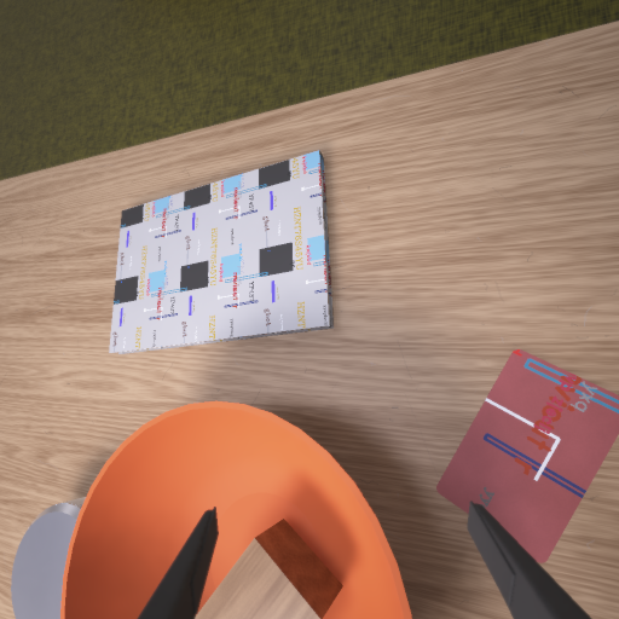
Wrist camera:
Operator: Distance from the book at (226, 261) to the card at (534, 450)? Measure in centimeters. Digits only.
Robot: 21.6
Operator: How far does the camera sit from the card at (534, 450)? Measure in centimeters. Digits only.
Robot: 18.0
Operator: What's the distance from my viewpoint to the bowl at (248, 501)? Measure in centimeters. Digits only.
Robot: 22.4
Operator: When you look at this picture and think about how far things are from the camera, which would you say is nearer, the spot at (401, 541) or the book at (226, 261)?
Robot: spot at (401, 541)
